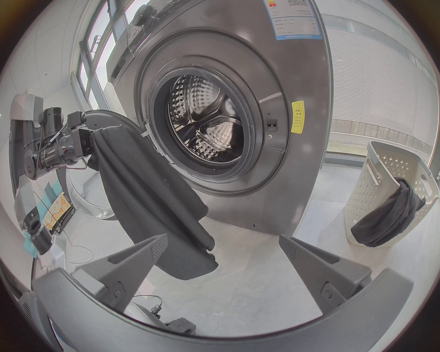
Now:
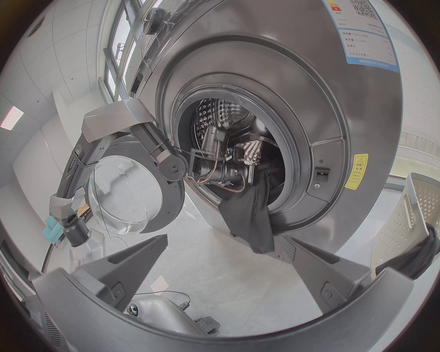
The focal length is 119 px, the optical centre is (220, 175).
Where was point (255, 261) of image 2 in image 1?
[233, 235]
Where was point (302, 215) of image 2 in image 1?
[264, 170]
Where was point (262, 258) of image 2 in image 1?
[240, 232]
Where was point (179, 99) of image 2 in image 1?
[156, 79]
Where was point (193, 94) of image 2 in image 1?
[169, 73]
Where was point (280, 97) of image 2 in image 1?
[233, 69]
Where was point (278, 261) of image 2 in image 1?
[255, 233]
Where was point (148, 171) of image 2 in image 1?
hidden
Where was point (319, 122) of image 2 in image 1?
[262, 84]
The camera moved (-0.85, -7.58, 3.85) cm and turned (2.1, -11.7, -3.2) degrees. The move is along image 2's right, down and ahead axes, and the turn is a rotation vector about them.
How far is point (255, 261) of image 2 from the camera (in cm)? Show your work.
Same point in image 1: (233, 235)
Lens distortion: too large to triangulate
Estimated depth ≈ 44.9 cm
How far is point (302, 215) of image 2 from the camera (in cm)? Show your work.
Same point in image 1: (264, 170)
Lens distortion: too large to triangulate
Estimated depth ≈ 20.7 cm
